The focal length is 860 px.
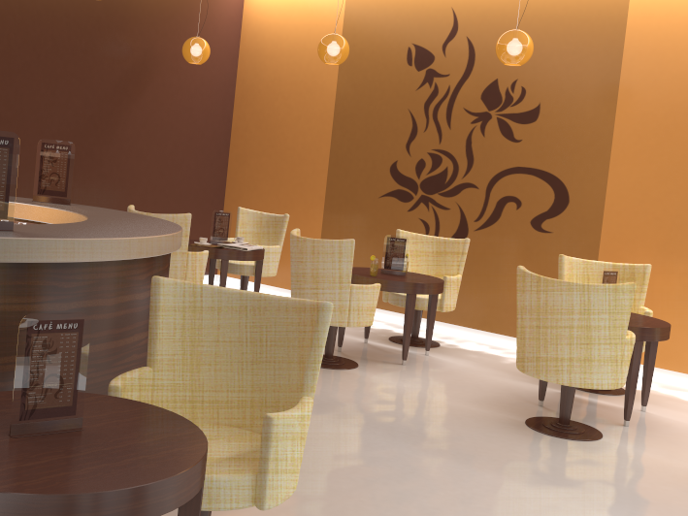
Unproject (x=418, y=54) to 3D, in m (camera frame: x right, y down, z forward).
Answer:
(0.78, -2.12, 8.93)

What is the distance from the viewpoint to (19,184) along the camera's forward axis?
7.80 m

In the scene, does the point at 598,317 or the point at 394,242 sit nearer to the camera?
the point at 598,317

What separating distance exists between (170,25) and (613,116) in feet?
15.7

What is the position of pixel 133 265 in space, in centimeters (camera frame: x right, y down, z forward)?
(-98, 3, 395)

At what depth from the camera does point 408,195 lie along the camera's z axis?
29.7 feet

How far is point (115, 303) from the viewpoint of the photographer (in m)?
3.86

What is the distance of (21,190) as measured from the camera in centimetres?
784

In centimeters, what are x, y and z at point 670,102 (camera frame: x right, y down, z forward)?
(281, -135, 755)

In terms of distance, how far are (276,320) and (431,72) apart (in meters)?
6.06

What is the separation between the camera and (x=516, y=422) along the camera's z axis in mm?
5706

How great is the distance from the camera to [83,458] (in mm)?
2214

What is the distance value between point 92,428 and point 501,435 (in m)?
3.39

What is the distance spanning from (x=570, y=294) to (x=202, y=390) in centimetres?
270

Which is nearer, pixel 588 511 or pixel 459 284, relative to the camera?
pixel 588 511

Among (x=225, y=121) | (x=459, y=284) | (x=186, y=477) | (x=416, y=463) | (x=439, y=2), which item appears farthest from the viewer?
(x=225, y=121)

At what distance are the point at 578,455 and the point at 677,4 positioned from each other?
14.2 ft

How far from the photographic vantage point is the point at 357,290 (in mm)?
6460

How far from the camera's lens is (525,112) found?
27.2ft

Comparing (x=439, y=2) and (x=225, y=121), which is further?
(x=225, y=121)

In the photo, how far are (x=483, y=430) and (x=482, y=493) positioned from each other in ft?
3.73

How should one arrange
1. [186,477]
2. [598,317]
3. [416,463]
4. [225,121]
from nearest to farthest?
[186,477] < [416,463] < [598,317] < [225,121]

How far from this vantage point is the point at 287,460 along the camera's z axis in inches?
114
